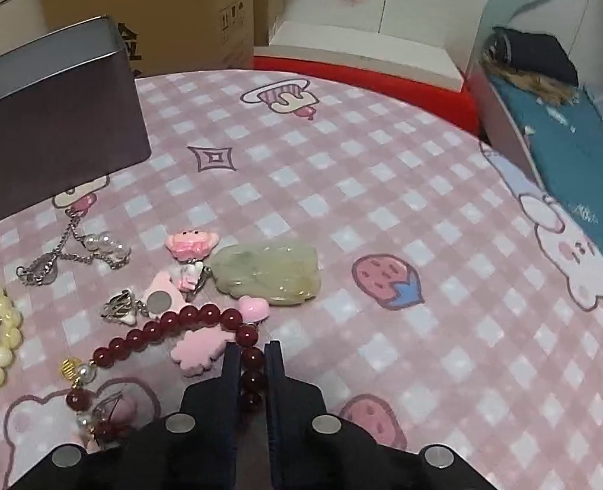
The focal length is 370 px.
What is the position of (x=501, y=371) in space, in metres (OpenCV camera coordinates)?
(0.086, 0.051, 0.132)

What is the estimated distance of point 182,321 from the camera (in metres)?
0.127

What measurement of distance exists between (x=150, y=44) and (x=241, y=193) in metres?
0.715

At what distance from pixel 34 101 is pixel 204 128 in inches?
4.13

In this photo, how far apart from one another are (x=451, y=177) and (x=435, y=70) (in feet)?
3.447

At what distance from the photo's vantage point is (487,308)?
0.150 metres

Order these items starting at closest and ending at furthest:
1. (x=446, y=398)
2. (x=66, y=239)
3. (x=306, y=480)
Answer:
(x=306, y=480), (x=446, y=398), (x=66, y=239)

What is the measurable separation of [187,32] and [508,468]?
825 millimetres

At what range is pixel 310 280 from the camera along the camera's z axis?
0.142m

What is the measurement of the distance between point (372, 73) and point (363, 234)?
103.9 centimetres

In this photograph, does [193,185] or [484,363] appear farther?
[193,185]

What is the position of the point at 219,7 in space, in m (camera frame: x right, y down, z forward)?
(-0.156, -0.506, 0.644)

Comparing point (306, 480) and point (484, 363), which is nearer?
point (306, 480)

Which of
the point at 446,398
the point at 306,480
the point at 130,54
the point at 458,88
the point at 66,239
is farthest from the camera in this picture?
the point at 458,88

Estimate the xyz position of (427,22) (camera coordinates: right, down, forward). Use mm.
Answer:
(505, -841, 1157)

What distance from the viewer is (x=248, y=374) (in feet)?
0.388

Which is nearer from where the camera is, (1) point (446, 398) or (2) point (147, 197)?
(1) point (446, 398)

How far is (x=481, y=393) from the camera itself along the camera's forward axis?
12.5cm

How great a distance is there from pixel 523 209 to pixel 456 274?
81mm

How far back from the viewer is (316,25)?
120.5 centimetres

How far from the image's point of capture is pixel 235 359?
0.353 feet

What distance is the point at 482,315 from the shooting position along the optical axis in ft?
0.484

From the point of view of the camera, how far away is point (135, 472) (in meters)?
0.056
